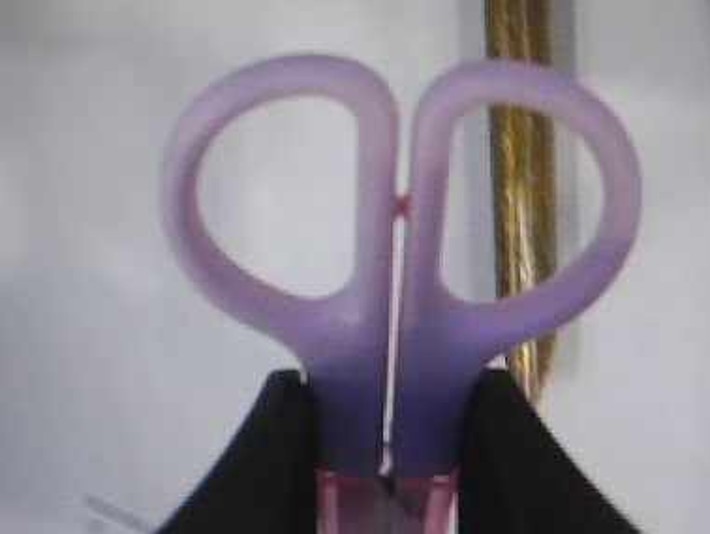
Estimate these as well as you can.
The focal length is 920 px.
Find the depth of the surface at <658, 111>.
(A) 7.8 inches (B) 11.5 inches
A
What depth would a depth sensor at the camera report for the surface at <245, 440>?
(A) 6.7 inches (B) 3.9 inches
B
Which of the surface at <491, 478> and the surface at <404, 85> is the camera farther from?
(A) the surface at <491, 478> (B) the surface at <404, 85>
B
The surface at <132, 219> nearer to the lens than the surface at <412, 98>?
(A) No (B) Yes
A
